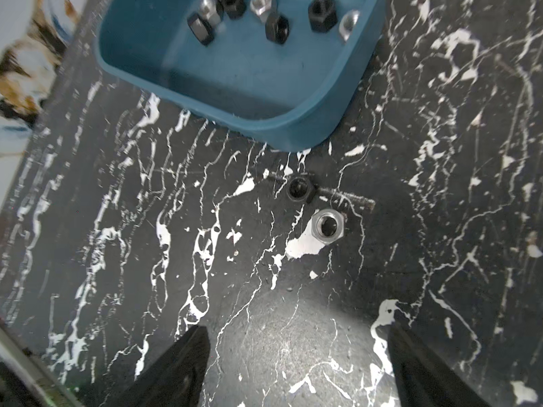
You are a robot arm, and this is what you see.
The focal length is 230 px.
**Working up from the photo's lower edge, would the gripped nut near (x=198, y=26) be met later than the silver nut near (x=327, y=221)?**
yes

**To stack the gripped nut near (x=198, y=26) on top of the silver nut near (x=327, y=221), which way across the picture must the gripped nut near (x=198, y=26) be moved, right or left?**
right

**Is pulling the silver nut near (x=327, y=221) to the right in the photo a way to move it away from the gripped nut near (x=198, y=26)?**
yes

